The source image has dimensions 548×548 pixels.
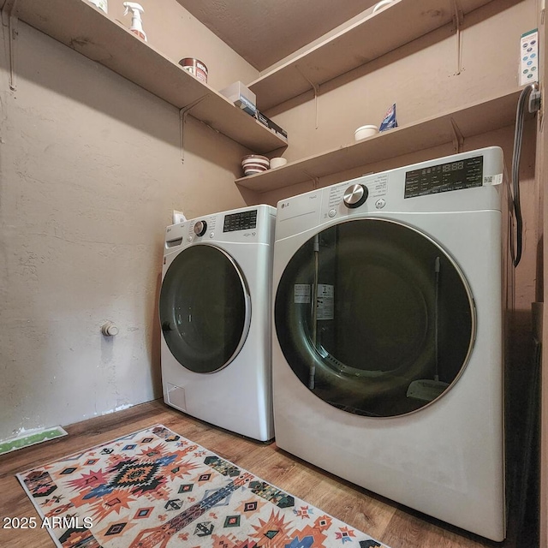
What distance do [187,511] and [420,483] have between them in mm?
582

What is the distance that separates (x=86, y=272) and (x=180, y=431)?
780 millimetres

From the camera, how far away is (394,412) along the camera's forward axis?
76cm

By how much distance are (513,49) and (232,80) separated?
158cm

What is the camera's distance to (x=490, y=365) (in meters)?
0.66

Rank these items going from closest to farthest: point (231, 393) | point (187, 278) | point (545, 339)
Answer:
point (545, 339) < point (231, 393) < point (187, 278)

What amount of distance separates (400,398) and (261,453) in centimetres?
55

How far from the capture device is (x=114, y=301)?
4.60 feet

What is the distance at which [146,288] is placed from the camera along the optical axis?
60.2 inches

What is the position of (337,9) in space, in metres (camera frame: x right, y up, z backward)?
(0.38, 1.56, -1.78)

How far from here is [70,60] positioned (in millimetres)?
1310

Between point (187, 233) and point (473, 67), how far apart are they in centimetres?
156

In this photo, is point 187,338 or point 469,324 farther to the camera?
point 187,338

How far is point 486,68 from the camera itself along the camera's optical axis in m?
1.39

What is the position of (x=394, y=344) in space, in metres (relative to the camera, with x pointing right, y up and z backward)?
(0.32, -0.19, -0.80)

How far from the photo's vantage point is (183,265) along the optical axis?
136cm

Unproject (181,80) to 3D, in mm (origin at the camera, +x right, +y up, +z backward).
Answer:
(-456, 961, -1493)

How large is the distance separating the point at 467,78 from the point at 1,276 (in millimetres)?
2165

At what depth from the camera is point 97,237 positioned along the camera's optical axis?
1.35 meters

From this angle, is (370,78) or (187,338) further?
(370,78)

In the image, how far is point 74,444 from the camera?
3.55ft

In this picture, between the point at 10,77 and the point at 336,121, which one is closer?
the point at 10,77

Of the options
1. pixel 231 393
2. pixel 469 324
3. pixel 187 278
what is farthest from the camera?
pixel 187 278
